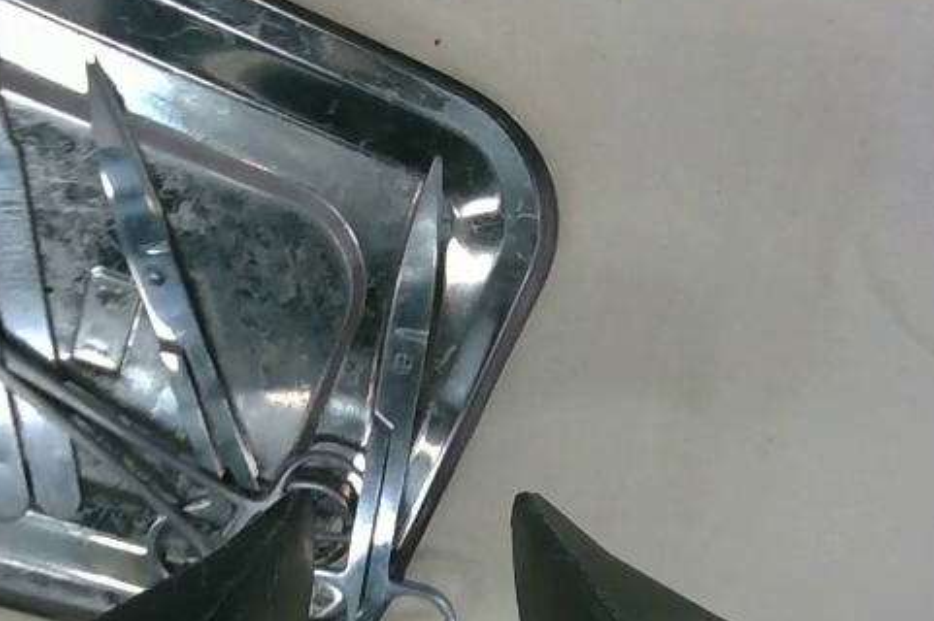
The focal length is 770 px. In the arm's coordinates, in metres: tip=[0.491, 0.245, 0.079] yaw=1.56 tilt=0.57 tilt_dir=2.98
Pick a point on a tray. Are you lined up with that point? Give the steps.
Tray: at (290, 134)
Going straight down, the gripper lands at: (394, 427)
Gap right in the picture ≈ -0.024 m
Gap up in the picture ≈ 0.071 m
Picture right, in the arm's axes = (cos(yaw), sin(yaw)) = (cos(1.56), sin(1.56)) = (0.011, 1.000)
Picture up, in the arm's axes = (-sin(yaw), cos(yaw)) = (-1.000, 0.011)
Move = gap right × picture right + gap up × picture up = -0.024 × (0.011, 1.000) + 0.071 × (-1.000, 0.011) = (-0.071, -0.023) m
Goal = tip + move = (0.491, 0.245) + (-0.071, -0.023) = (0.420, 0.222) m
Length of the move = √((-0.071)² + (-0.023)²) = 0.075 m
Lined up (within 0.02 m)? 0.075 ≥ 0.02, so no
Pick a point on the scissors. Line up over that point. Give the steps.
Scissors: at (367, 587)
Going straight down, the gripper lands at: (394, 427)
Gap right in the picture ≈ -0.007 m
Gap up in the picture ≈ -0.048 m
Picture right, in the arm's axes = (cos(yaw), sin(yaw)) = (cos(1.56), sin(1.56)) = (0.011, 1.000)
Picture up, in the arm's axes = (-sin(yaw), cos(yaw)) = (-1.000, 0.011)
Move = gap right × picture right + gap up × picture up = -0.007 × (0.011, 1.000) + (-0.048) × (-1.000, 0.011) = (0.048, -0.008) m
Goal = tip + move = (0.491, 0.245) + (0.048, -0.008) = (0.539, 0.237) m
Length of the move = √(0.048² + (-0.008)²) = 0.049 m
Lined up to begin with (within 0.02 m)? 0.049 ≥ 0.02, so no
